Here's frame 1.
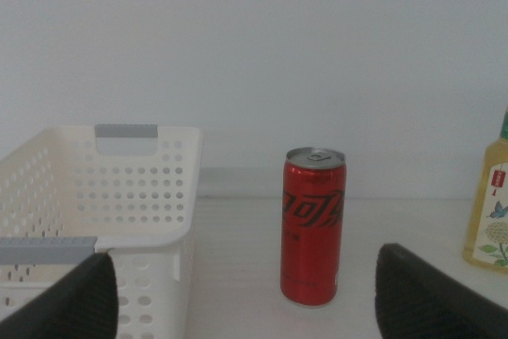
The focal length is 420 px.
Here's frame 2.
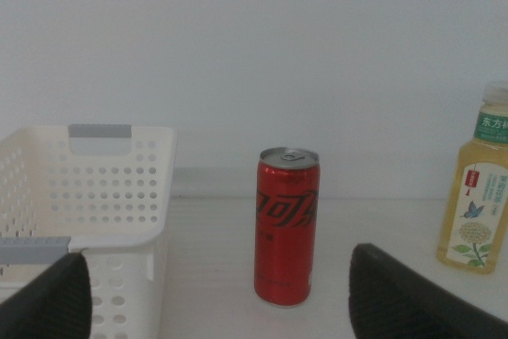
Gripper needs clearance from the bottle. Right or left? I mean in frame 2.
left

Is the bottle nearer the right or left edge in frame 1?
right

